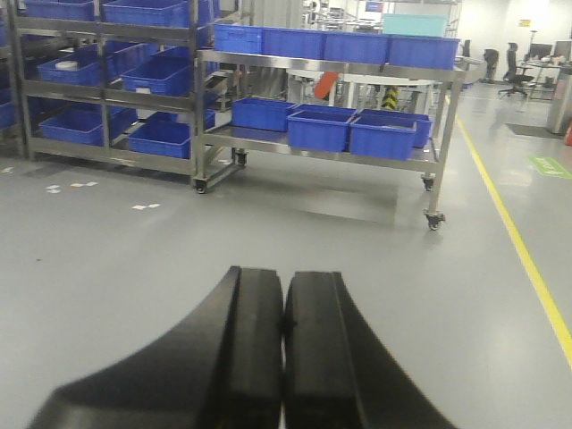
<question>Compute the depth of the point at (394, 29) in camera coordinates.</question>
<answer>2.33 m</answer>
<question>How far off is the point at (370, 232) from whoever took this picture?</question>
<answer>2.37 m</answer>
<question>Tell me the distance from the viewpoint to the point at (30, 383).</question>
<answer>1.29 m</answer>
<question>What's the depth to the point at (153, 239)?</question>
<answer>2.17 m</answer>
